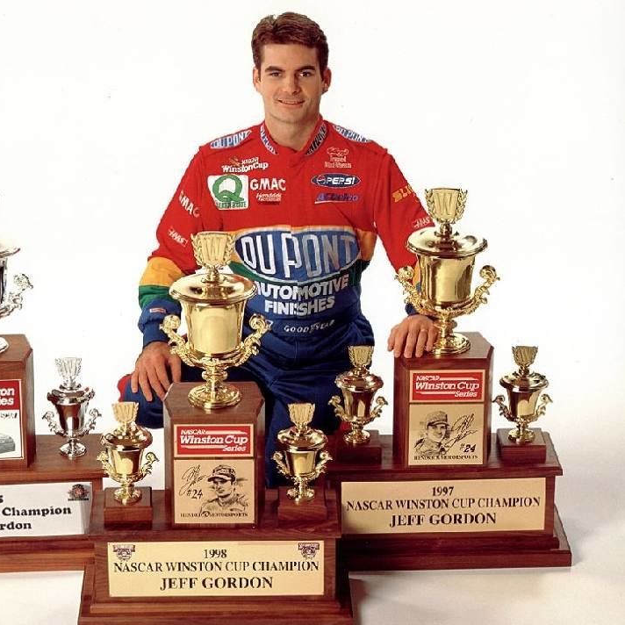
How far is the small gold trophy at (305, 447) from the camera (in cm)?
401.2
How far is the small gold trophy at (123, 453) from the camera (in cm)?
400.4
